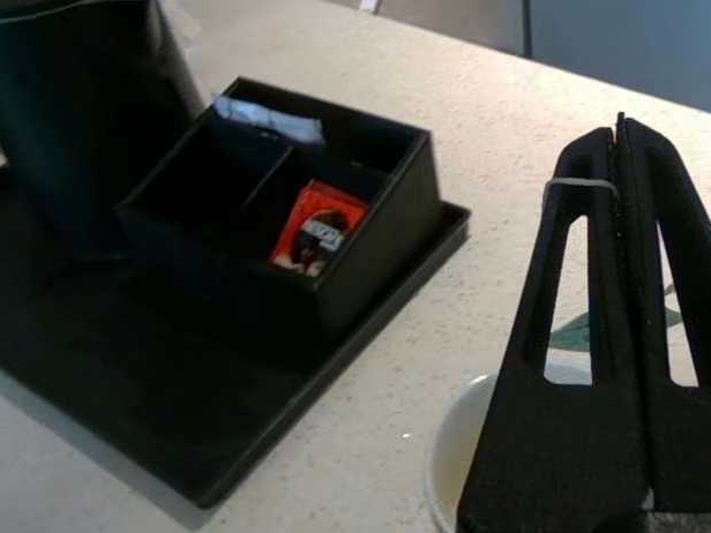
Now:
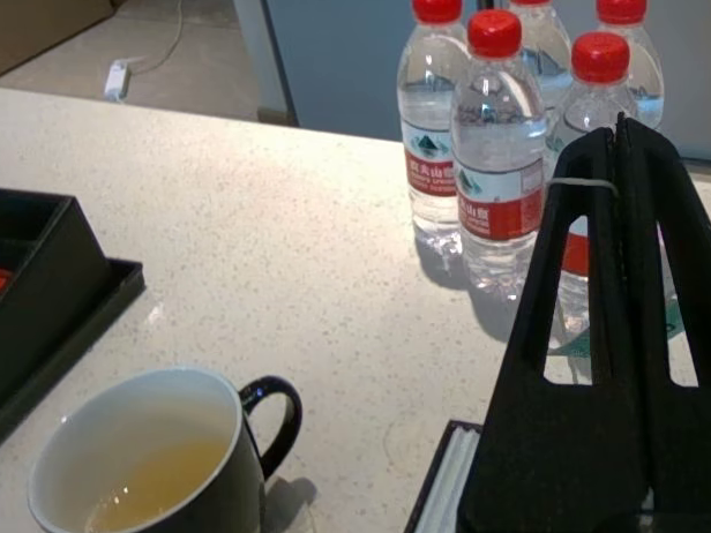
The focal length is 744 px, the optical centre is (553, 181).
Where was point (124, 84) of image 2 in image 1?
[376, 6]
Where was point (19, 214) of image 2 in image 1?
[369, 139]
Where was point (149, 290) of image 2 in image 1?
[472, 240]
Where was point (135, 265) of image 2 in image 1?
[465, 213]
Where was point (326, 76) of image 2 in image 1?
[571, 25]
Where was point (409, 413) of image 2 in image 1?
out of view
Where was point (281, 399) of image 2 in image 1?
hidden
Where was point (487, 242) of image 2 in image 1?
out of view
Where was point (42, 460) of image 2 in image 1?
[435, 444]
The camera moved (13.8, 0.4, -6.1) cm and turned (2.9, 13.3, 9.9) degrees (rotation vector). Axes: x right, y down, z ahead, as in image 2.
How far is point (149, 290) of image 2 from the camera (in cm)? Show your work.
Same point in image 1: (472, 240)
Lens distortion: small
Corrected for the turn = (472, 240) rotated by (-2.9, -13.3, -9.9) degrees = (305, 312)
Parallax in x = 305 - 149 = 156 px
Pixels from centre = 305 - 553 = -248 px
Depth = (focal length * move right - pixels from centre * move ahead) / parallax = (744 * 13.8 - (-248) * (-6.1)) / 156 = (10267.2 - 1512.8) / 156 = 8754.4 / 156 = 56.1 cm
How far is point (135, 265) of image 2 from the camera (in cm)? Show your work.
Same point in image 1: (465, 213)
Lens distortion: small
Corrected for the turn = (465, 213) rotated by (-2.9, -13.3, -9.9) degrees = (292, 285)
Parallax in x = 292 - 135 = 157 px
Pixels from centre = 292 - 553 = -261 px
Depth = (focal length * move right - pixels from centre * move ahead) / parallax = (744 * 13.8 - (-261) * (-6.1)) / 157 = (10267.2 - 1592.1) / 157 = 8675.1 / 157 = 55.3 cm
